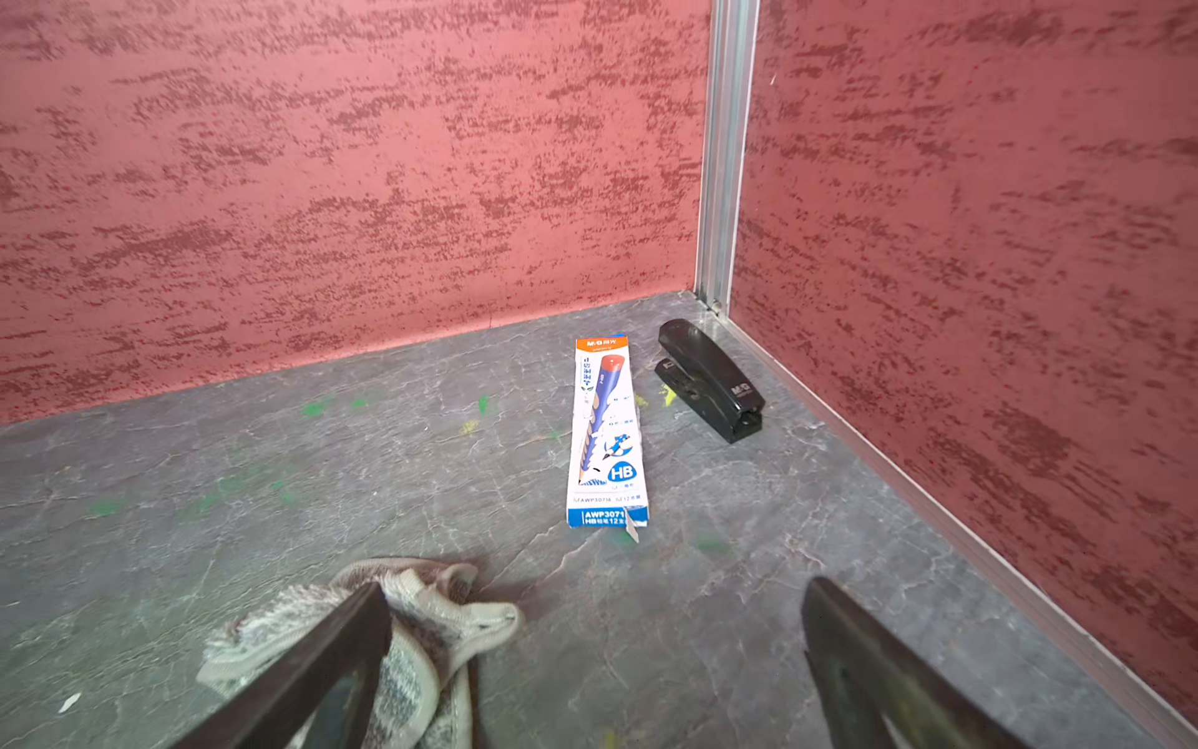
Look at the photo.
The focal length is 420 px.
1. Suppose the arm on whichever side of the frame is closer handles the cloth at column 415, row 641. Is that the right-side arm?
no
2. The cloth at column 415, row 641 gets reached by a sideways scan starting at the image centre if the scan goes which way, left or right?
left
